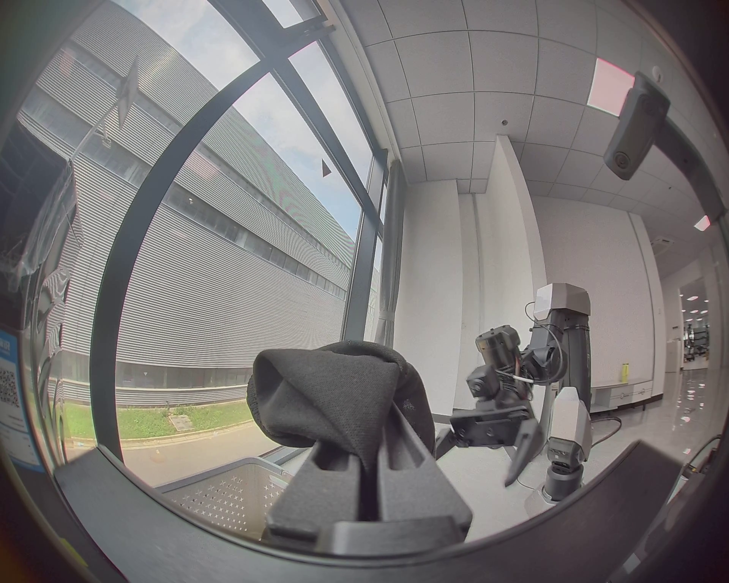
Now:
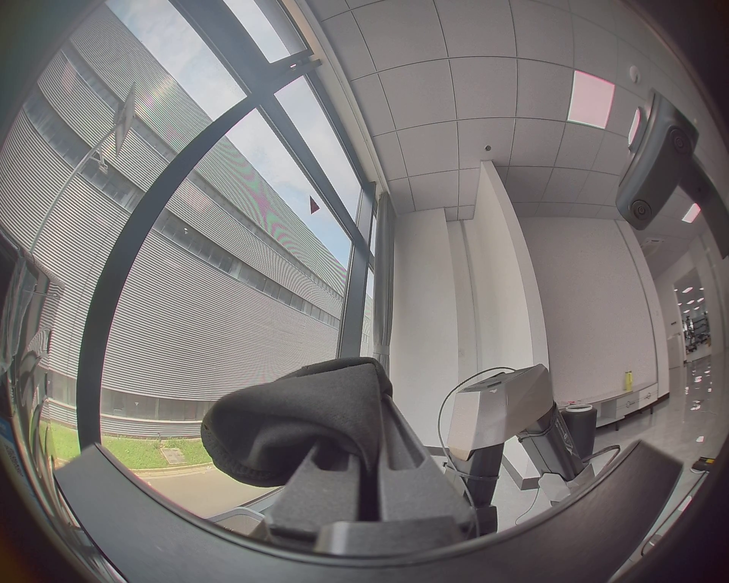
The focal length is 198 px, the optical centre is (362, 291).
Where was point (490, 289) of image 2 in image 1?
[497, 264]
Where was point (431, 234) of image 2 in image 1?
[442, 205]
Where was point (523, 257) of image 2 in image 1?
[532, 234]
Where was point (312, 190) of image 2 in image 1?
[323, 153]
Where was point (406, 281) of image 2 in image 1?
[415, 251]
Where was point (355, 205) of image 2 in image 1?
[366, 171]
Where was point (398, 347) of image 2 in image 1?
[403, 314]
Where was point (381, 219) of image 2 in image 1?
[392, 188]
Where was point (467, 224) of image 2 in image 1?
[479, 198]
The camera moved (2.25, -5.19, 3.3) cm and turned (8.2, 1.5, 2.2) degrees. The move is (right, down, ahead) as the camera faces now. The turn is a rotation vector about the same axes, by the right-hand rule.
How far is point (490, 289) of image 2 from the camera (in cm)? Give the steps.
In image 1: (497, 264)
Lens distortion: too large to triangulate
Depth ≈ 197.8 cm
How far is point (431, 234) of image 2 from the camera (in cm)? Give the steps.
In image 1: (442, 205)
Lens distortion: too large to triangulate
Depth ≈ 234.8 cm
